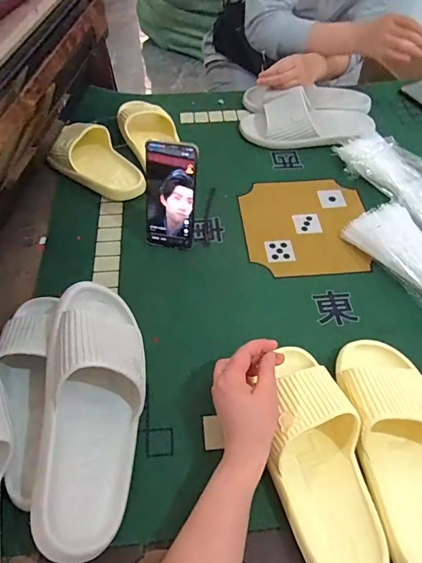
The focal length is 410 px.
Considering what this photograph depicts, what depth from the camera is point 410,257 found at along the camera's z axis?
1.999 ft

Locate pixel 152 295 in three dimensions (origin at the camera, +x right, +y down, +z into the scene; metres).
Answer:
(-0.083, 0.020, 0.584)

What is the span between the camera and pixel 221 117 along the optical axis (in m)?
0.903

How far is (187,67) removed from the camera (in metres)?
2.335

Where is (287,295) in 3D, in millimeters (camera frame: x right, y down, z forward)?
(114, 21, 605)

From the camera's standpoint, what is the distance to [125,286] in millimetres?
601

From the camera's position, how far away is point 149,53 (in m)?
2.481

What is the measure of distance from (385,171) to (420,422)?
47.5 cm

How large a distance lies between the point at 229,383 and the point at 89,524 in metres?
0.187

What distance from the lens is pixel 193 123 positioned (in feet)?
2.926

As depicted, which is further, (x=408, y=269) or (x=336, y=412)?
(x=408, y=269)

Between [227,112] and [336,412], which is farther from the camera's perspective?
[227,112]

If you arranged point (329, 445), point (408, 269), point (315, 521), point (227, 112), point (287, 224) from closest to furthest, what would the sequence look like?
point (315, 521), point (329, 445), point (408, 269), point (287, 224), point (227, 112)

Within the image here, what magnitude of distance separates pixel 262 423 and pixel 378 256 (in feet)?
1.119

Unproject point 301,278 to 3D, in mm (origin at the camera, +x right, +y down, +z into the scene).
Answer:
(139, -4, 627)

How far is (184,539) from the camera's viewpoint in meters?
0.368

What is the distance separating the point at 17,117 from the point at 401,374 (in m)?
0.599

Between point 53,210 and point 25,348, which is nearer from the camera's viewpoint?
point 25,348

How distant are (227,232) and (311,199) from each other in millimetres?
174

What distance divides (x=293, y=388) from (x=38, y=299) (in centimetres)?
36.8

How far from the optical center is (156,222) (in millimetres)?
646

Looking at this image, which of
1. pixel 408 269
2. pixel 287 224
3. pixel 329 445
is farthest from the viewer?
pixel 287 224

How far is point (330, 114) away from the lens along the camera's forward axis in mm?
846
